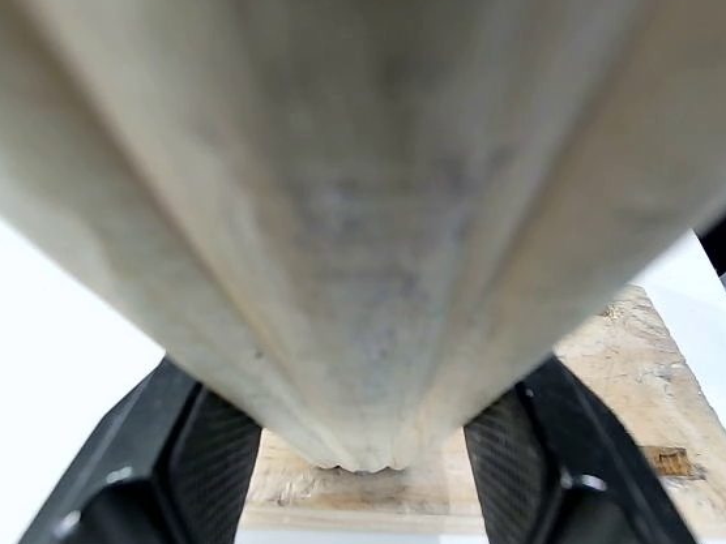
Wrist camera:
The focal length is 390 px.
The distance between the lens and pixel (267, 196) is 3.9 cm.
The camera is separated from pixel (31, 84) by 3.3 cm.
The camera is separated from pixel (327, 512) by 10.0 cm.
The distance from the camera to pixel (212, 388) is 6.5 cm.
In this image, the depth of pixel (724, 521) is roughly 11.8 cm.
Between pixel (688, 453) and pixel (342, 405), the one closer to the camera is pixel (342, 405).
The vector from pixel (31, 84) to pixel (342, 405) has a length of 5.3 cm.
